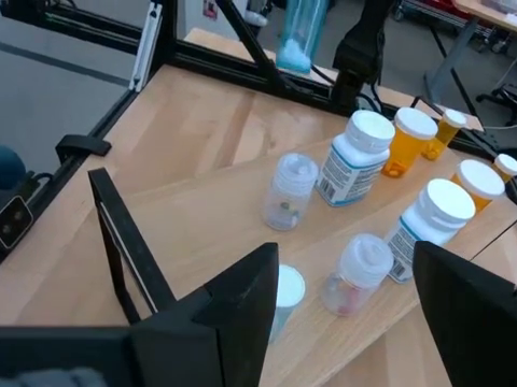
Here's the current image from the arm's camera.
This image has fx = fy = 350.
1. If the image were wrongly displayed as its mirror image, which way would one look from the white cap at 414,122 to find the small white-capped bottle at 287,199, right or left?
1. left 2. right
2. right
2. If this photo were flipped left to right, which half would the white cap at 414,122 appear in, left or right?
1. left 2. right
1. left
